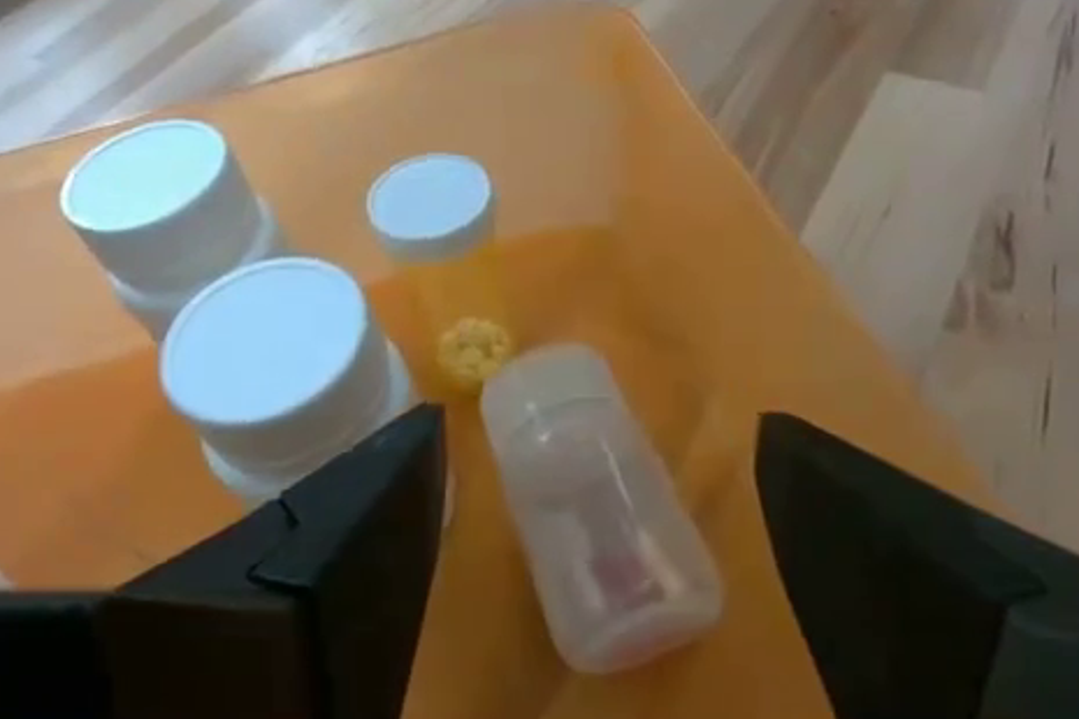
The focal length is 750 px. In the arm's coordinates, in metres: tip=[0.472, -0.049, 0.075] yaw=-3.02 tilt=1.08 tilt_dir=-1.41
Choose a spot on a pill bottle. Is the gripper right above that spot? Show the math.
Pill bottle: pixel (623, 571)
Where the gripper would land: (615, 595)
Gap right in the image ≈ 0.002 m
Gap up in the image ≈ 0.004 m
Image right, in the arm's axes = (cos(yaw), sin(yaw)) = (cos(-3.02), sin(-3.02)) = (-0.993, -0.121)
Image up, in the arm's axes = (-sin(yaw), cos(yaw)) = (0.121, -0.993)
Move = gap right × image right + gap up × image up = 0.002 × (-0.993, -0.121) + 0.004 × (0.121, -0.993) = (-0.002, -0.004) m
Target = tip + move = (0.472, -0.049) + (-0.002, -0.004) = (0.470, -0.053) m
Distance to move = √((-0.002)² + (-0.004)²) = 0.004 m
Lined up (within 0.02 m)? 0.004 < 0.02, so yes
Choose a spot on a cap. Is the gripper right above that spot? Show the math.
Cap: pixel (432, 200)
Where the gripper would land: (615, 595)
Gap right in the image ≈ -0.035 m
Gap up in the image ≈ 0.073 m
Image right, in the arm's axes = (cos(yaw), sin(yaw)) = (cos(-3.02), sin(-3.02)) = (-0.993, -0.121)
Image up, in the arm's axes = (-sin(yaw), cos(yaw)) = (0.121, -0.993)
Move = gap right × image right + gap up × image up = -0.035 × (-0.993, -0.121) + 0.073 × (0.121, -0.993) = (0.044, -0.068) m
Target = tip + move = (0.472, -0.049) + (0.044, -0.068) = (0.516, -0.117) m
Distance to move = √(0.044² + (-0.068)²) = 0.081 m
Lined up (within 0.02 m)? 0.081 ≥ 0.02, so no
